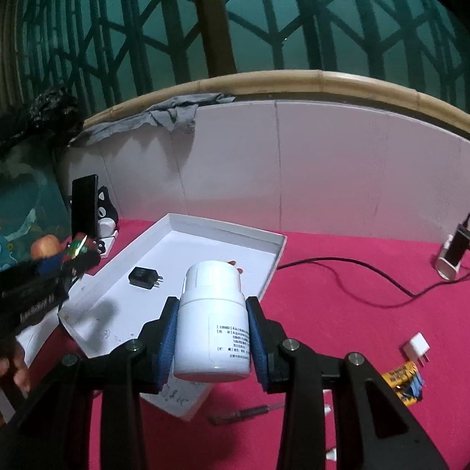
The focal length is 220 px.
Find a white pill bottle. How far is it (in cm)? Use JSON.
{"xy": [213, 333], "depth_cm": 8.7}
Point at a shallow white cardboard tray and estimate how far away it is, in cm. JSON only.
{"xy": [106, 312], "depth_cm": 31.8}
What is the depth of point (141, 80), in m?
0.508
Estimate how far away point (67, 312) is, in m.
0.288
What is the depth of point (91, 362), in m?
0.069
